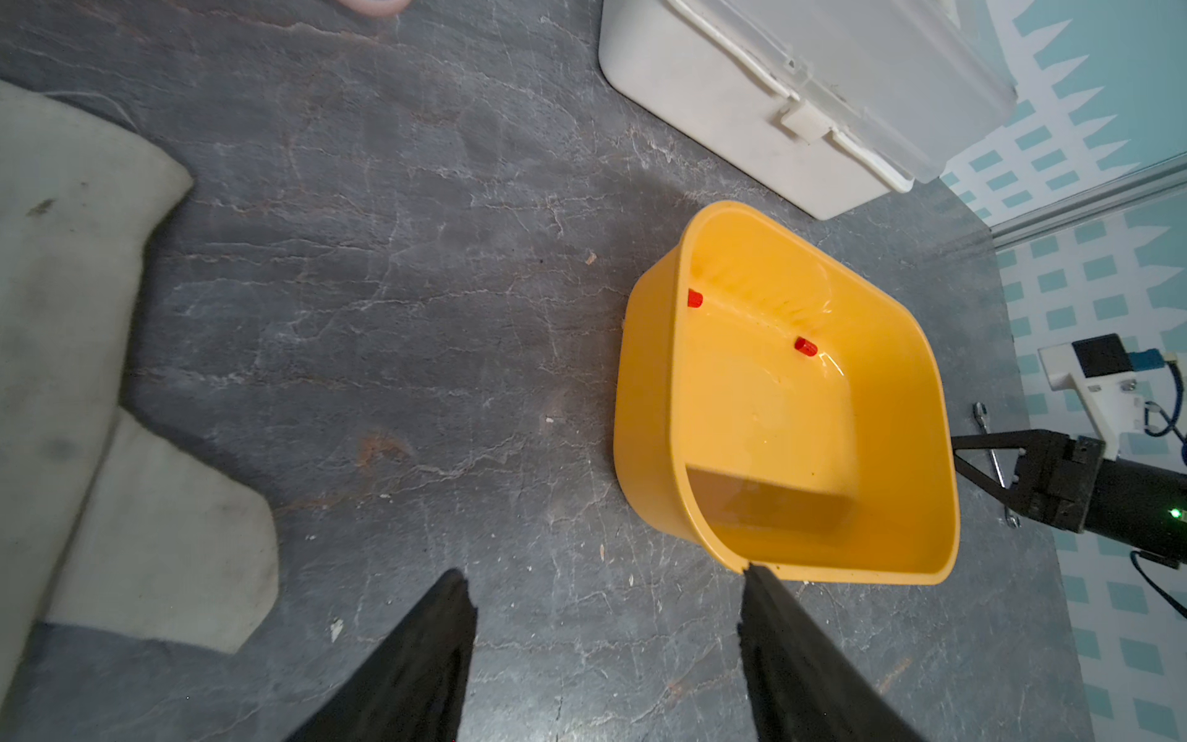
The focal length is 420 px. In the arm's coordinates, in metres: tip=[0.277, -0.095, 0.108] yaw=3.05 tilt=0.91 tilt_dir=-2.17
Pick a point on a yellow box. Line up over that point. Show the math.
Yellow box: pixel (785, 454)
Going straight down, the gripper lands at: (478, 549)
Gap right in the picture ≈ 0.205 m
Gap up in the picture ≈ 0.044 m
Picture right, in the arm's axes = (cos(yaw), sin(yaw)) = (cos(3.05), sin(3.05)) = (-0.996, 0.091)
Picture up, in the arm's axes = (-sin(yaw), cos(yaw)) = (-0.091, -0.996)
Move = gap right × picture right + gap up × picture up = 0.205 × (-0.996, 0.091) + 0.044 × (-0.091, -0.996) = (-0.208, -0.025) m
Goal = tip + move = (0.277, -0.095) + (-0.208, -0.025) = (0.069, -0.120) m
Length of the move = √((-0.208)² + (-0.025)²) = 0.209 m
Lined up to begin with (within 0.02 m)? 0.209 ≥ 0.02, so no
